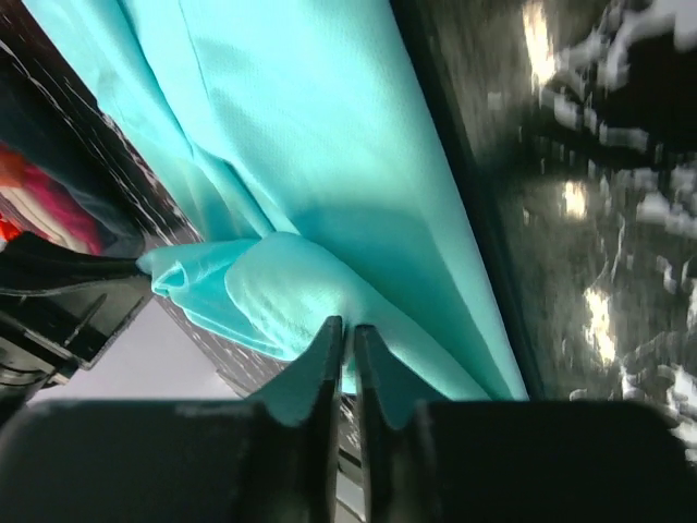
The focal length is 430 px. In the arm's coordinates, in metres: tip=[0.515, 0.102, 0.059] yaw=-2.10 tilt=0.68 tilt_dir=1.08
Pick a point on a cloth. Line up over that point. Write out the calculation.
Cloth: at (49, 193)
Where the gripper would land: (408, 256)
Error right in the picture ≈ -0.375 m
Error up in the picture ≈ -0.143 m (measured in the arm's xy plane; from this camera angle, the point appears above the landing spot)
Picture right, in the arm's axes = (cos(yaw), sin(yaw)) = (cos(-2.10), sin(-2.10)) = (-0.505, -0.863)
Picture up, in the arm's axes = (-sin(yaw), cos(yaw)) = (0.863, -0.505)
Move = error right * picture right + error up * picture up = -0.375 * (-0.505, -0.863) + (-0.143) * (0.863, -0.505) = (0.066, 0.396) m
Target = tip + move = (0.515, 0.102) + (0.066, 0.396) = (0.581, 0.498) m
Length of the move = sqrt(0.066^2 + 0.396^2) = 0.401 m
Lined up before moving (within 0.02 m)? 0.401 >= 0.02, so no
